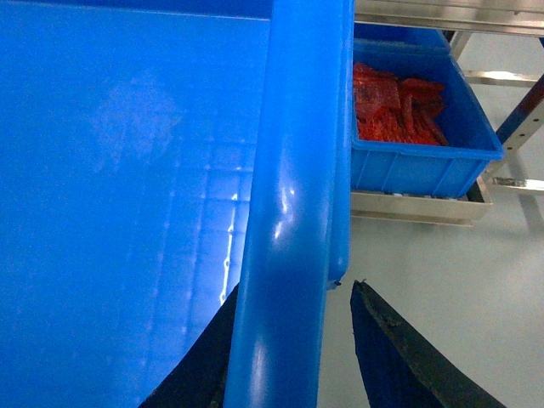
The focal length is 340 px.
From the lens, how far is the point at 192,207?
0.229 metres

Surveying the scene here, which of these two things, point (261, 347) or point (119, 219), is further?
point (119, 219)

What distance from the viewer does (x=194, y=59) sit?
26.2 cm

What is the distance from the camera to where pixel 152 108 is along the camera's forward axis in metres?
0.252

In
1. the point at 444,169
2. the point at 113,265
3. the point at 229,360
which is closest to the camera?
the point at 229,360

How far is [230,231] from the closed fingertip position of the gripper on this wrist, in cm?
12.8

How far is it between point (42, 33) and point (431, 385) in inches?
13.58

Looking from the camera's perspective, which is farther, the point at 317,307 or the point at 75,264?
the point at 75,264

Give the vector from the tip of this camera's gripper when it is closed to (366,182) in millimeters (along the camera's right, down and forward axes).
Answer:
(225, -99, 800)

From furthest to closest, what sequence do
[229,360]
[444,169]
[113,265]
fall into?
[444,169] > [113,265] > [229,360]

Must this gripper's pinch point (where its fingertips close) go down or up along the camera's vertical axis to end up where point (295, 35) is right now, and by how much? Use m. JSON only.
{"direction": "up", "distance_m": 0.064}

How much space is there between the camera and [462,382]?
0.213 feet

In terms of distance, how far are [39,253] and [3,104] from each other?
0.113 meters

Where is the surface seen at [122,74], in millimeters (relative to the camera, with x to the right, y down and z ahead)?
(-119, -105, 260)

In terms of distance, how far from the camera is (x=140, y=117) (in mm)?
250

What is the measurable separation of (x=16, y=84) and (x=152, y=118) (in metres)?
0.110

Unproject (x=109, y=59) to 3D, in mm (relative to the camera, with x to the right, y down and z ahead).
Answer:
(-132, -119, 263)

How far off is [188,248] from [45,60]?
0.628 feet

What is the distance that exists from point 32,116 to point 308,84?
260 mm

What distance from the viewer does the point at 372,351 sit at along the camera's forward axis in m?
0.081

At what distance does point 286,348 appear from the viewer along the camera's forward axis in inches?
2.64

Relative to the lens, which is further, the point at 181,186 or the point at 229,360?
the point at 181,186

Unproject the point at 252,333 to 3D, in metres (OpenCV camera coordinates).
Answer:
(-0.005, 0.023, 0.063)

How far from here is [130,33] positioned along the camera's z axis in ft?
0.887

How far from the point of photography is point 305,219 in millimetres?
73

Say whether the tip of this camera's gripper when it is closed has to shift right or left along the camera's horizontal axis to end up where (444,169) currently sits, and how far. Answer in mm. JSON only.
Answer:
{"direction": "right", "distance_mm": 401}

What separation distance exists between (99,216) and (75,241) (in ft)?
0.073
